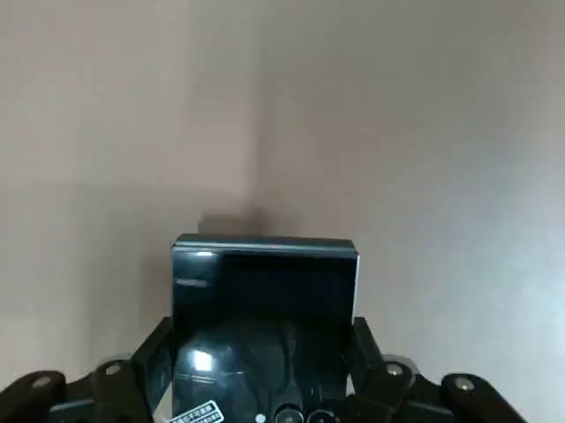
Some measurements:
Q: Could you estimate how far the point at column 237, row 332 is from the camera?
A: It's about 13.3 centimeters away.
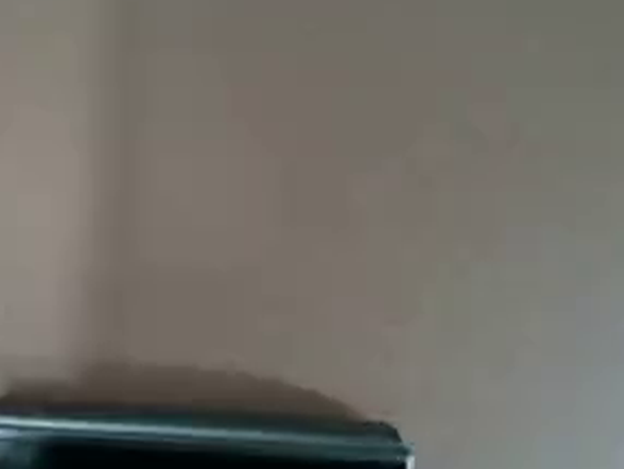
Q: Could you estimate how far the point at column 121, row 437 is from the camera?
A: It's about 12.8 centimeters away.
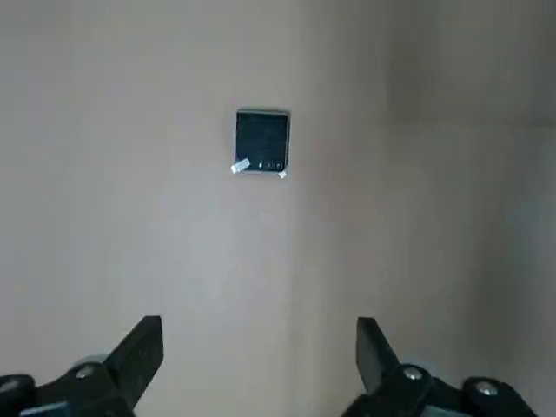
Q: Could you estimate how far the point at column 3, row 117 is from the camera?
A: It's about 50.1 centimeters away.
